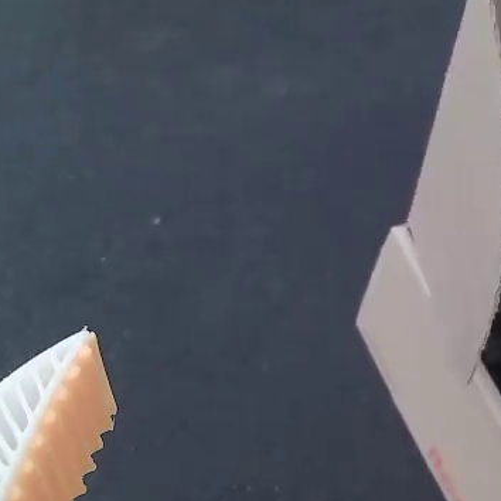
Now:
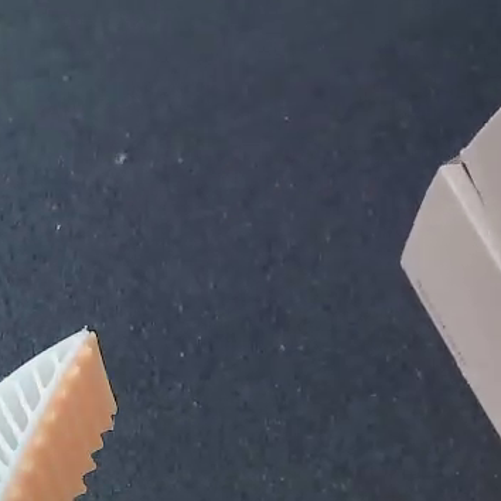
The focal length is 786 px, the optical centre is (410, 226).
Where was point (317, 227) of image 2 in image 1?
[298, 297]
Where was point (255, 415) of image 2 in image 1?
[240, 423]
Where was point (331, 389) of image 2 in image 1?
[299, 412]
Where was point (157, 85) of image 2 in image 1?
[185, 181]
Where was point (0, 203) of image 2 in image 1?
[53, 245]
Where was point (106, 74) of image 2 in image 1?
[146, 166]
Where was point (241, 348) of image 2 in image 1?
[234, 375]
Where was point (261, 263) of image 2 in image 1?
[254, 317]
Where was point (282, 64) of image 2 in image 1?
[280, 180]
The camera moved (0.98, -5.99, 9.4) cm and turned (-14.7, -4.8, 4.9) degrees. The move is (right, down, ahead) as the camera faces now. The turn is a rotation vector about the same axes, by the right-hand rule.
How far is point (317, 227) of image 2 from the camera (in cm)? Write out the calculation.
In image 1: (298, 297)
Lens distortion: small
With the camera's turn undone = (298, 297) rotated by (14.7, 4.8, -4.9) degrees = (362, 101)
Parallax in y = 101 − 227 = -126 px
Pixels from centre = 101 − 226 = -125 px
Depth = (focal length × move down − pixels from centre × move ahead) / parallax = (786 × (-5.99) − (-125) × 9.4) / (-126) = (-4708.14 − (-1175)) / (-126) = -3533.14 / (-126) = 28.0 cm
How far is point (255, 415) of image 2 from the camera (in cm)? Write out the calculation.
In image 1: (240, 423)
Lens distortion: too large to triangulate
Estimated depth ≈ 25.8 cm
